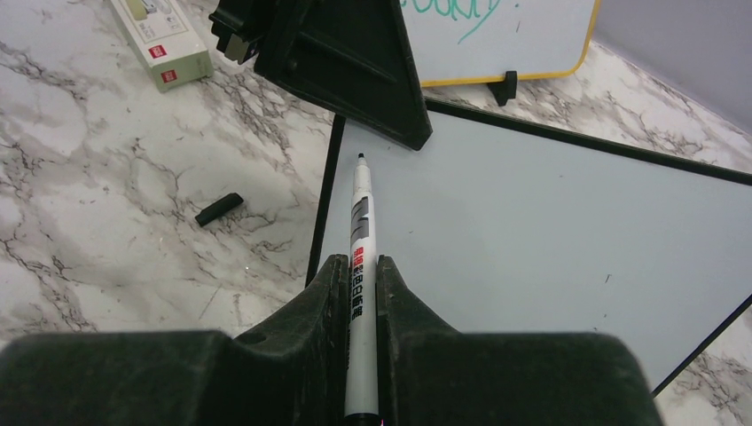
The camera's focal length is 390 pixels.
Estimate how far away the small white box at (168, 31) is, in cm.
35.8
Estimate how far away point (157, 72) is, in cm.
34.8
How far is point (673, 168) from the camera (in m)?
0.21
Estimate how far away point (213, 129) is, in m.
0.37
